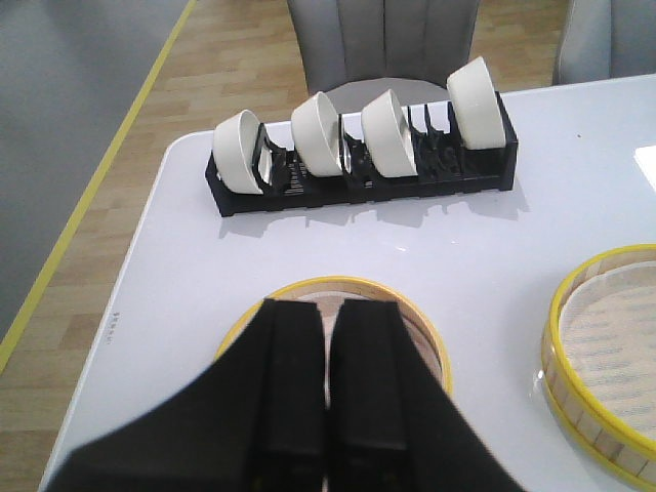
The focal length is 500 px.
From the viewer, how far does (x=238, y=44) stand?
3079 millimetres

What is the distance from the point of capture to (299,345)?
0.320ft

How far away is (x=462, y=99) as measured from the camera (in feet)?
2.017

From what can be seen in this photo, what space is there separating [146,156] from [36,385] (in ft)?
3.771

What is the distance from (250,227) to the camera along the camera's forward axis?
0.693 m

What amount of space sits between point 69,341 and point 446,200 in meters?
1.464

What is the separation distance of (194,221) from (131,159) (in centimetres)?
182.4

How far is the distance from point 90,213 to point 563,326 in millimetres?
2052

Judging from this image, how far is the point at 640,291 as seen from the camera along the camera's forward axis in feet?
1.626

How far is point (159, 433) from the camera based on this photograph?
68 mm

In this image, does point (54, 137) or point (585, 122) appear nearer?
point (585, 122)

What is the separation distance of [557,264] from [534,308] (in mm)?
68

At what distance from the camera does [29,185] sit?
1913 millimetres

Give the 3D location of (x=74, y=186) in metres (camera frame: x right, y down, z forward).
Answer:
(-1.082, -0.158, 2.152)

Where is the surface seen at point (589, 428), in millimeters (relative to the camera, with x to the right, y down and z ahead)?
(211, 167, 410)

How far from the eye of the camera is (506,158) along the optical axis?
0.634 meters

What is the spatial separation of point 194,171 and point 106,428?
1.335ft

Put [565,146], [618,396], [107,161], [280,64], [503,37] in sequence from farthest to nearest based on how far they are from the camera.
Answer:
[280,64] > [503,37] > [107,161] > [565,146] > [618,396]

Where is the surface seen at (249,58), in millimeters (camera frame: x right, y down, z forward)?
(-459, -951, 2920)

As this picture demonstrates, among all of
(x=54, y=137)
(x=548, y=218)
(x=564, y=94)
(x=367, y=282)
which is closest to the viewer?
(x=367, y=282)

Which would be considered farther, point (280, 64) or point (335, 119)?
point (280, 64)

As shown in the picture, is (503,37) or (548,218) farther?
(503,37)

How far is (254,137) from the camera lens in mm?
707
